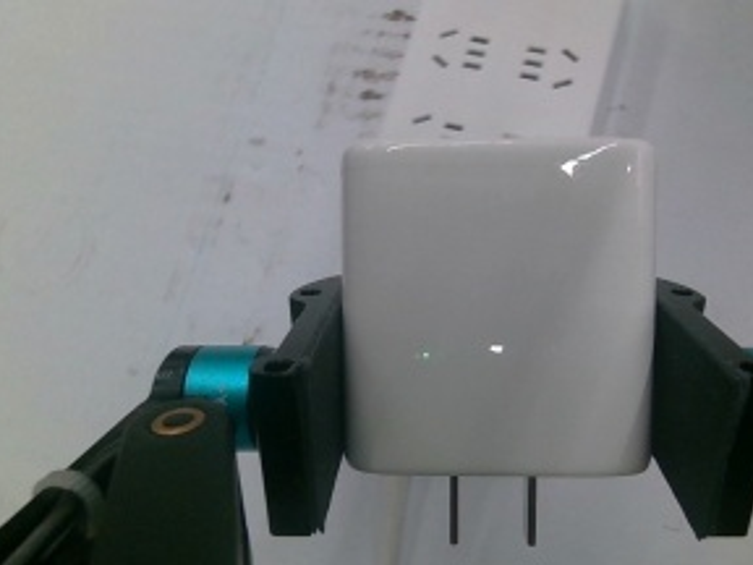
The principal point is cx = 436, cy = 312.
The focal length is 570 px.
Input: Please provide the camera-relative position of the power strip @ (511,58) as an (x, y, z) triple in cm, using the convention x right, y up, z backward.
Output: (3.2, 10.8, -24.0)
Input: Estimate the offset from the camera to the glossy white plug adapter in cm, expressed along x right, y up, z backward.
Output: (0.9, 1.3, -8.6)
